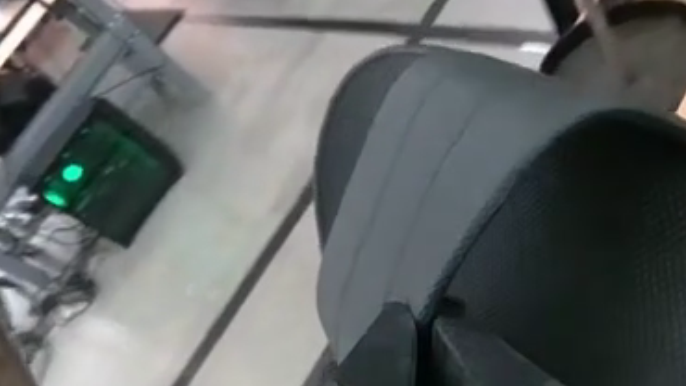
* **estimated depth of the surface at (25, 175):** 2.5 m
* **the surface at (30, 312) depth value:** 2.9 m
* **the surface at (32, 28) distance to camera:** 2.5 m
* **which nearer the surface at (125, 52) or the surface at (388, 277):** The surface at (388, 277)
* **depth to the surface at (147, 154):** 2.7 m
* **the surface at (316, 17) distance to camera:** 2.9 m
